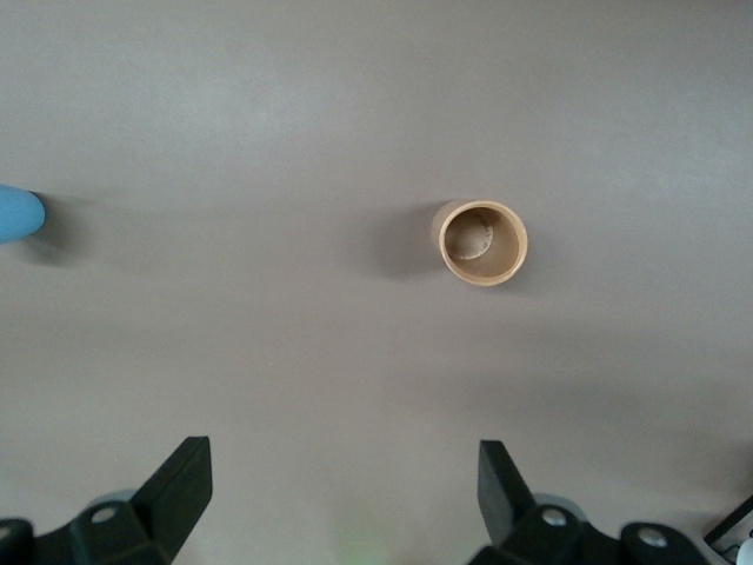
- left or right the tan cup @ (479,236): right
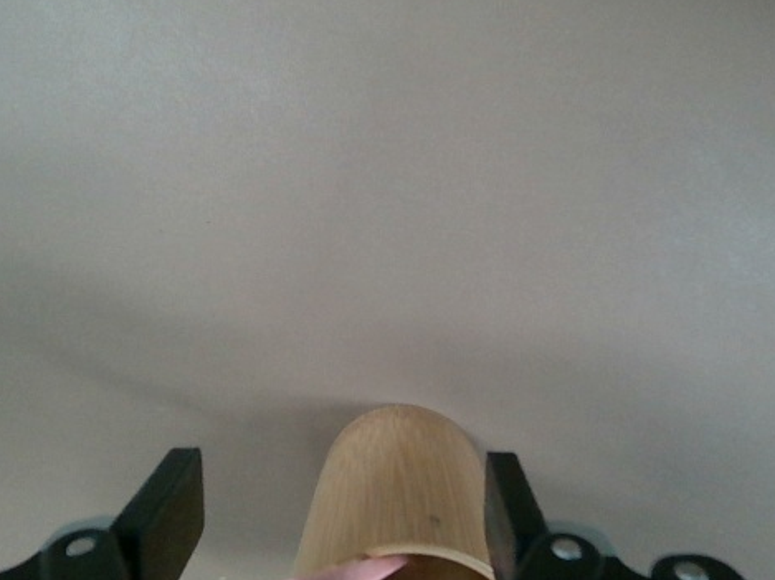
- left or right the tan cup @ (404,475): right
